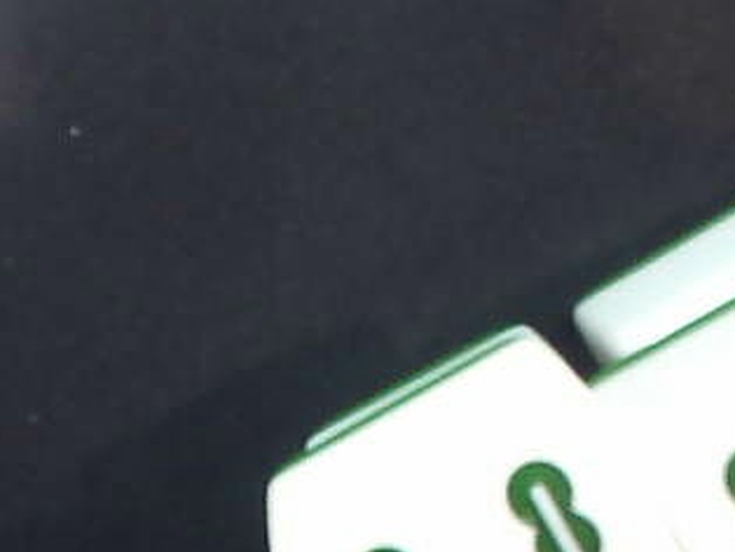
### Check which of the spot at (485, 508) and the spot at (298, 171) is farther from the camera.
The spot at (298, 171) sits farther back.

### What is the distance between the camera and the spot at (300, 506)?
Approximately 0.10 m.

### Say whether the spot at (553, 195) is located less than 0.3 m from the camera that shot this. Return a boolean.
true

